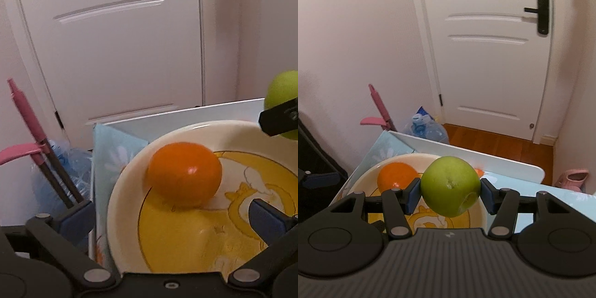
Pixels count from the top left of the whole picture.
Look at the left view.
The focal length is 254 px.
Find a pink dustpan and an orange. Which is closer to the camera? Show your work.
Pink dustpan: at (19, 152), depth ≈ 36.1 cm
Orange: at (183, 173), depth ≈ 19.1 cm
Comparison: 19.1 < 36.1
Closer to the camera: orange
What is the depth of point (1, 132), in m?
0.754
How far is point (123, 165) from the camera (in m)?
0.238
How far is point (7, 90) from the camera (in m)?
0.825
